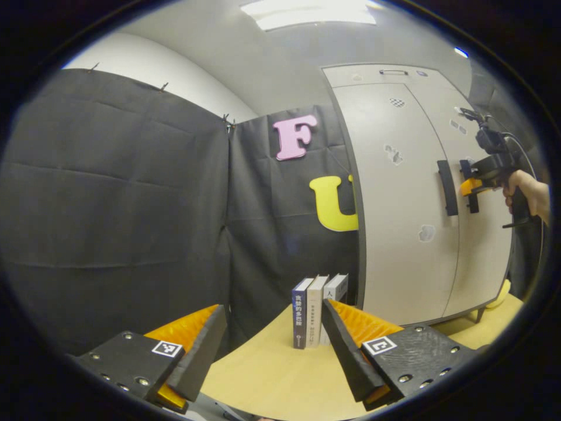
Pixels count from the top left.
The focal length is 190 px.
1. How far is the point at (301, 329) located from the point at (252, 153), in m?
approximately 1.089 m
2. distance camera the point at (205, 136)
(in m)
approximately 0.956 m
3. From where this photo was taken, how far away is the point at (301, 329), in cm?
approximately 55.1 cm
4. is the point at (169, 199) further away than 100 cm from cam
no
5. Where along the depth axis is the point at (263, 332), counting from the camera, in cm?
approximately 66.4 cm
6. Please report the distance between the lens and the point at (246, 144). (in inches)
approximately 44.5 in
